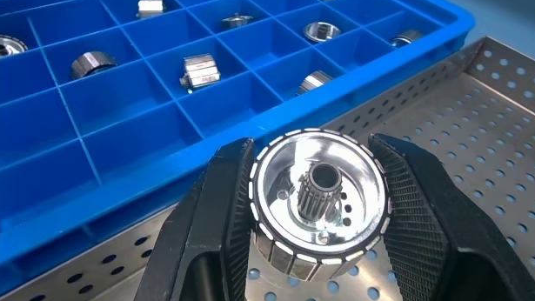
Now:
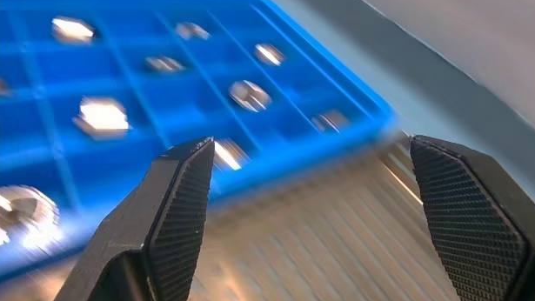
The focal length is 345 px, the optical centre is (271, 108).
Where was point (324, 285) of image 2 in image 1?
hidden
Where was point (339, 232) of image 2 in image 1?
[437, 142]
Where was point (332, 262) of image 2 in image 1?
hidden
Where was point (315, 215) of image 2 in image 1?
[409, 129]
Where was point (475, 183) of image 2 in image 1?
on the gripper
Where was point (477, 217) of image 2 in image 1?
on the gripper
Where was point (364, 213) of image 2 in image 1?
[459, 122]
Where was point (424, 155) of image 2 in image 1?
on the gripper
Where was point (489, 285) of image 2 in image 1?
on the gripper
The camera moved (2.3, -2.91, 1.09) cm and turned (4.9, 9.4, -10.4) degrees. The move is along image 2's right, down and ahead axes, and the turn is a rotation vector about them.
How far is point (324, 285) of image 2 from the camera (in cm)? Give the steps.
In image 1: hidden, so can't triangulate
Estimated depth ≈ 23.7 cm
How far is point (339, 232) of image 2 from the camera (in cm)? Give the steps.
In image 1: (437, 142)
Lens distortion: small
Corrected for the turn = (437, 142) rotated by (-4.9, -9.4, 10.4) degrees = (363, 192)
Shift in y = 192 - 232 = -40 px
Pixels from centre = 192 - 108 = 84 px
Depth = (focal length × move down - pixels from centre × move ahead) / shift = (345 × (-2.91) - 84 × 1.09) / (-40) = (-1003.95 - 91.56) / (-40) = -1095.51 / (-40) = 27.4 cm
